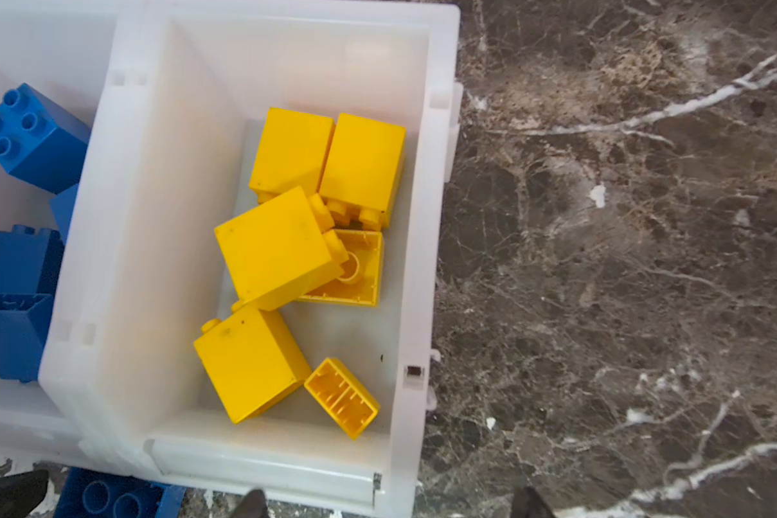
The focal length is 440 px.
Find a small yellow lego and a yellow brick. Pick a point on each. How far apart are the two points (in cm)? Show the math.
Small yellow lego: pixel (363, 168), depth ≈ 19.5 cm
Yellow brick: pixel (256, 366), depth ≈ 18.5 cm
Difference in the image plane ≈ 9.3 cm
Depth difference = 19.5 - 18.5 = 1.0 cm
Total distance = √(difference in the image plane² + depth difference²) = √(9.3² + 1.0²) = 9.4 cm
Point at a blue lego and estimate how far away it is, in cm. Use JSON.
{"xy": [119, 511], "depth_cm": 19.5}
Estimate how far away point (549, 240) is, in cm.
21.8
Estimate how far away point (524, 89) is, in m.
0.23
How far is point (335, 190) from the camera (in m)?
0.20
